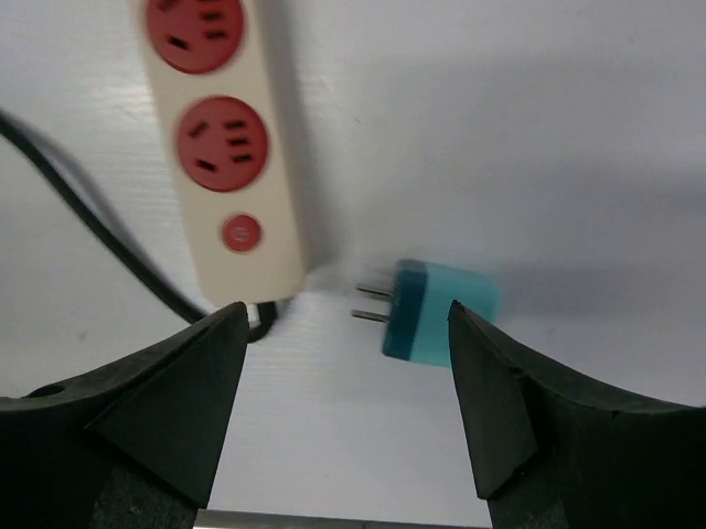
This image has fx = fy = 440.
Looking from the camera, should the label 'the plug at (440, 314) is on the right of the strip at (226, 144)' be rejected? no
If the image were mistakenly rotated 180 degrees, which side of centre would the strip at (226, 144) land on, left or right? right
